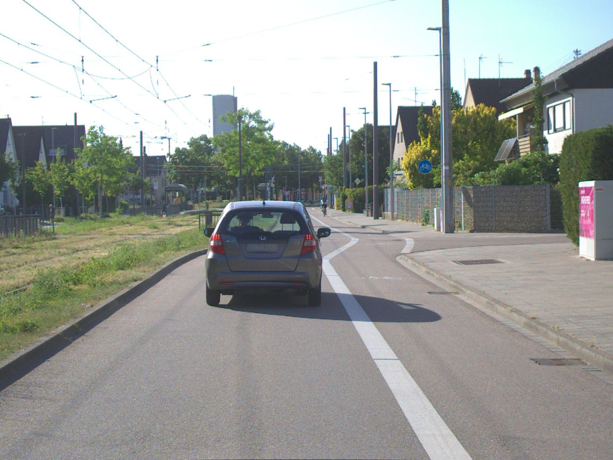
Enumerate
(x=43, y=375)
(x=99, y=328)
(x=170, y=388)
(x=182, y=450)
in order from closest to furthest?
(x=182, y=450) < (x=170, y=388) < (x=43, y=375) < (x=99, y=328)

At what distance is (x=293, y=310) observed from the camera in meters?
18.6

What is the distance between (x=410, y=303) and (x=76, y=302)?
499cm

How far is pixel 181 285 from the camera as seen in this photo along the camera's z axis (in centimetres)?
2393

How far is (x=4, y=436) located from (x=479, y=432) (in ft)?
10.6

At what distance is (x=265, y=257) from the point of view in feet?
58.5

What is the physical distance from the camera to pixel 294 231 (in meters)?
17.9

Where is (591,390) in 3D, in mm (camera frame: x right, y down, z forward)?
(2436, 1355, 11238)

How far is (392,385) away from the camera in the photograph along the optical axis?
11.3 m

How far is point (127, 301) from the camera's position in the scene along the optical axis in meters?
18.8

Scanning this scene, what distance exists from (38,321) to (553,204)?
39.2 m

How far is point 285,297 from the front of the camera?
18.7 meters

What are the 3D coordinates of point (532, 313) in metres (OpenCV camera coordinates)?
(2.95, 1.08, 17.16)

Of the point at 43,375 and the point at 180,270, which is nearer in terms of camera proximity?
the point at 43,375

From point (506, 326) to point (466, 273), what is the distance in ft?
28.4

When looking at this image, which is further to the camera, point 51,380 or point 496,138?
point 496,138

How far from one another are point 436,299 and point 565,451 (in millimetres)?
12229

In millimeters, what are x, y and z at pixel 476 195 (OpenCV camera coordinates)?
(7066, -1421, 54729)

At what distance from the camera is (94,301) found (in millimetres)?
18360

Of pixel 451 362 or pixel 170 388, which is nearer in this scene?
pixel 170 388

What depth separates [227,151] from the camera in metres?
66.8

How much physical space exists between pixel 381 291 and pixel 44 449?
47.3 ft

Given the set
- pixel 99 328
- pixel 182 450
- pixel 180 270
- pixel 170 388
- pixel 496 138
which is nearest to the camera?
pixel 182 450
